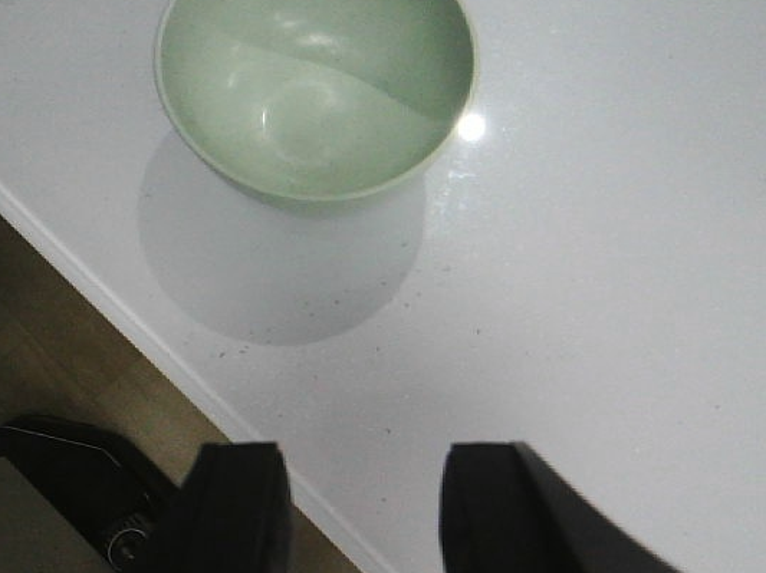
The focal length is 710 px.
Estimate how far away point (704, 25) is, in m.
0.383
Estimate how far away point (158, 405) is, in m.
1.130
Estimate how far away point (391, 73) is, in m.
0.340
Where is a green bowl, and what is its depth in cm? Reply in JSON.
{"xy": [316, 89], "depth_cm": 34.5}
